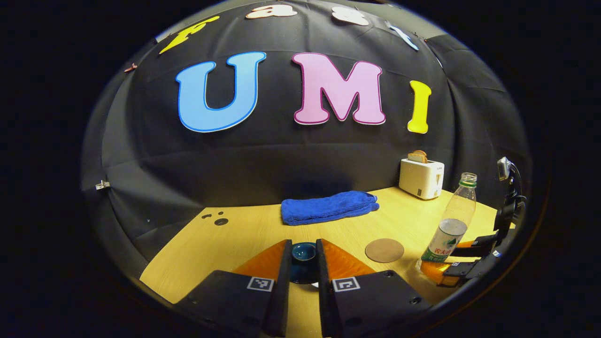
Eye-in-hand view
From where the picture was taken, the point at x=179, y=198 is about 48.6 centimetres away.
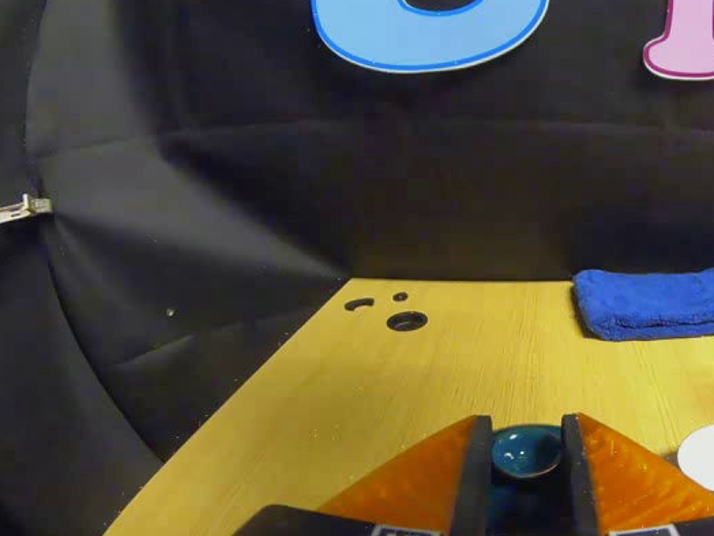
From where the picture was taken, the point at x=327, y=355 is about 52.9 centimetres away.
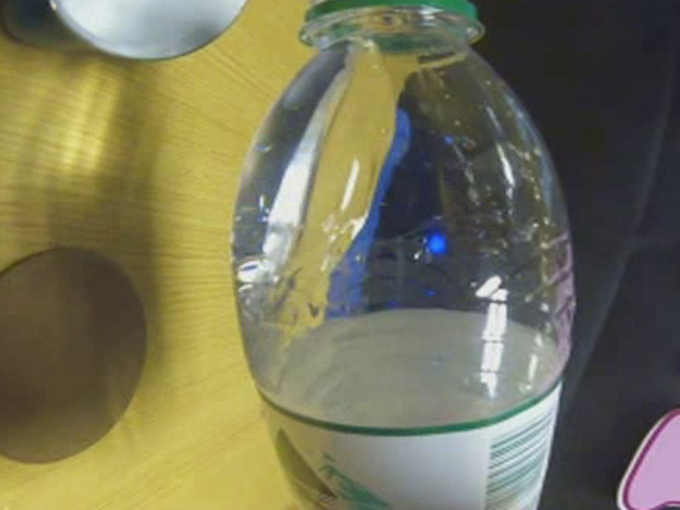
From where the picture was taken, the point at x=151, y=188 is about 25.2 centimetres away.
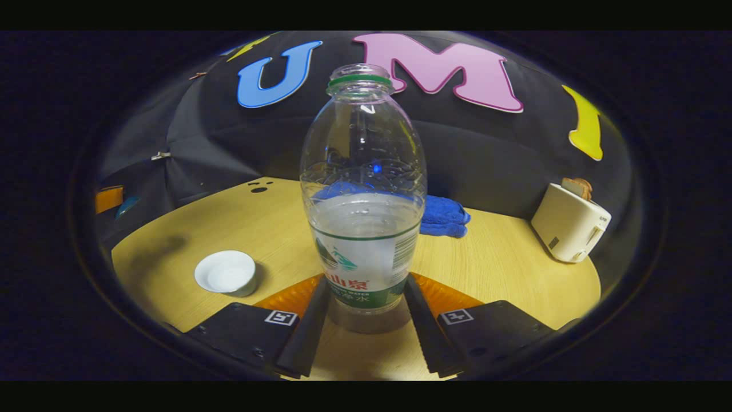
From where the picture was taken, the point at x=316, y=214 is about 8.2 centimetres away.
